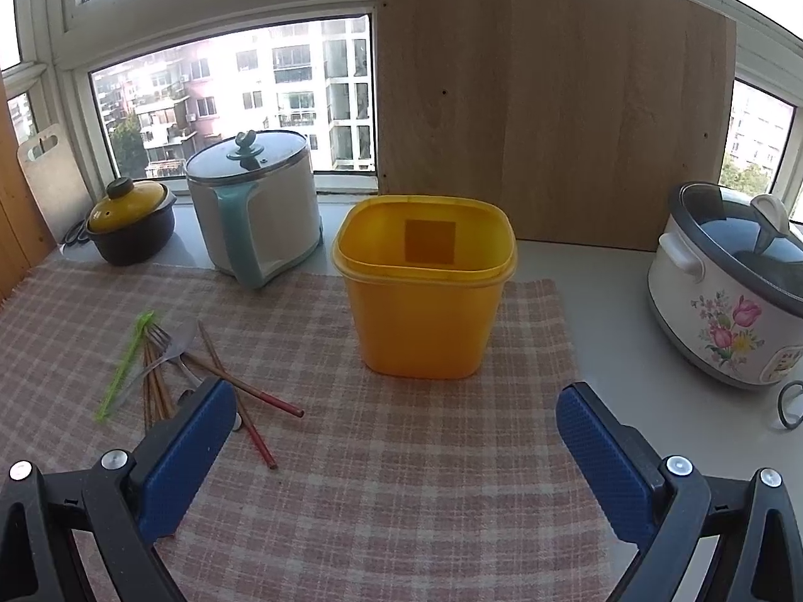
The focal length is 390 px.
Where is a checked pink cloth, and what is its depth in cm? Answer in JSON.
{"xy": [420, 512], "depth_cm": 25.9}
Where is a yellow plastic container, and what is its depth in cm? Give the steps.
Pixel: (430, 245)
Edges: (422, 377), (425, 196)
Apparent size = sqrt((425 - 422)^2 + (377 - 196)^2) = 181 px
Real size ≈ 17.1 cm
Distance = focal length * real size / apparent size = 390 * 17.1 / 181 = 36.8 cm
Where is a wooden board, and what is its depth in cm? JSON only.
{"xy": [559, 95], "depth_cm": 44.7}
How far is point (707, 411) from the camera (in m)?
0.298
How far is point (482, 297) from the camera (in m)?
0.285
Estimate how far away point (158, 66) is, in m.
0.574
